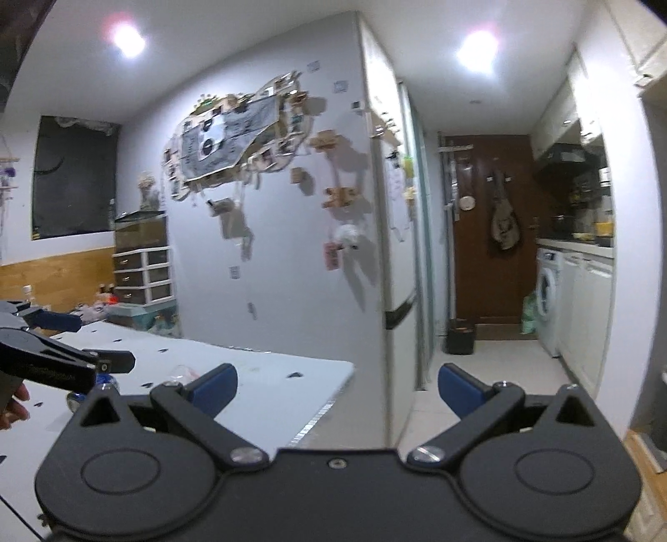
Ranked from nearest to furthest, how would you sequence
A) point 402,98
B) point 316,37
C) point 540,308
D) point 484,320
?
point 316,37 < point 402,98 < point 540,308 < point 484,320

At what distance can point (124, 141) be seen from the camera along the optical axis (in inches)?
62.39

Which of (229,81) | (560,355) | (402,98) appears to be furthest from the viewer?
(560,355)

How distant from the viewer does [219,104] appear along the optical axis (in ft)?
4.056

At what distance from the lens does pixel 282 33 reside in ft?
3.474

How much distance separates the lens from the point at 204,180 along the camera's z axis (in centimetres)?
133.6

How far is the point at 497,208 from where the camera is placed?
2.690 metres

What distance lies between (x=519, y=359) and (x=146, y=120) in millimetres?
3154

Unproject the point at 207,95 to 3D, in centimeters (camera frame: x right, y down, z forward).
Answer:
(-68.3, -99.2, 125.8)

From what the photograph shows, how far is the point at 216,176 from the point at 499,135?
106.82 inches

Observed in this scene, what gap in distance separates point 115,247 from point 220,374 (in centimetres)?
181.7

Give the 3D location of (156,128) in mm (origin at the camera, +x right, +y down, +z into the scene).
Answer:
(-1105, -964, 1440)

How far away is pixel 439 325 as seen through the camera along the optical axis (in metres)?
2.686

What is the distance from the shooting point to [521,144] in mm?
2493

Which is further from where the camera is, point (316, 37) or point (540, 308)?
point (540, 308)

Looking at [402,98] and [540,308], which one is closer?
[402,98]

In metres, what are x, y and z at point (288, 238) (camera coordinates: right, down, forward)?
(-0.210, -0.203, 1.221)

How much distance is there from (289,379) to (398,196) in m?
0.950

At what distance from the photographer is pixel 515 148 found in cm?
252.7

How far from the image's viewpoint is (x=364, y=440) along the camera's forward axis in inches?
49.74

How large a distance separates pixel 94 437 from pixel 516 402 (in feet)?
0.360

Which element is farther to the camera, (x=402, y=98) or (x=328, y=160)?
(x=402, y=98)

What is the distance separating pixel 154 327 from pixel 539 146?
3251mm
